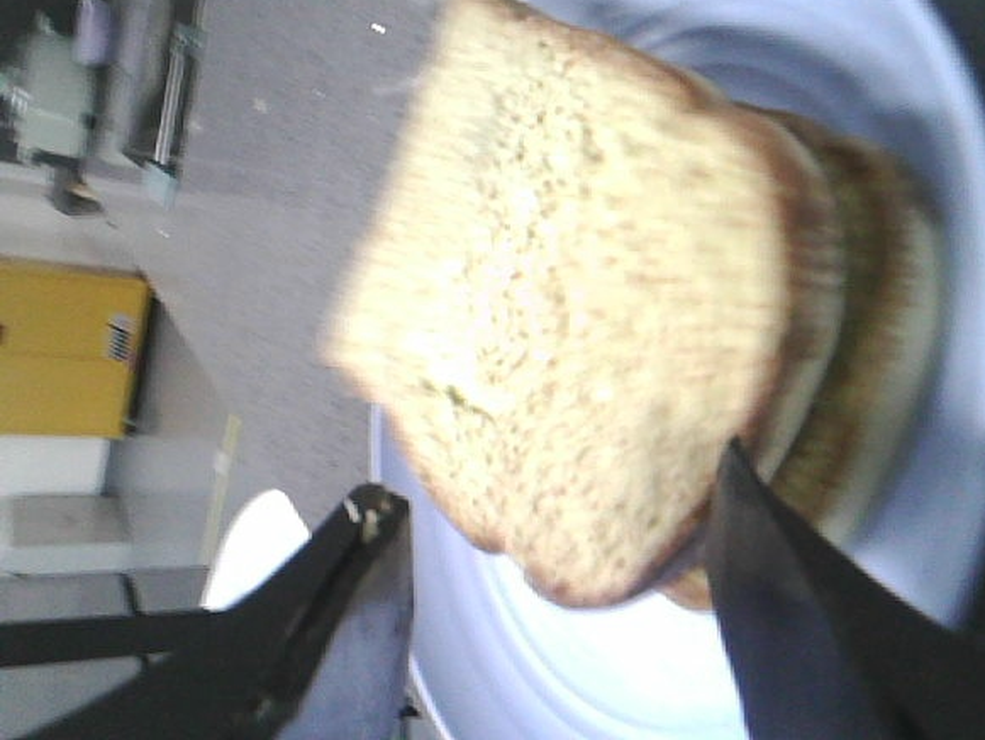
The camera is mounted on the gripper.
If the plate seen at (797, 17) were pushed to the right in the image, would it end up nearer the photo's centre? no
If you were moving the plate seen at (797, 17) instead, would you move it right or left, as the camera sees it, to put it dead centre? left
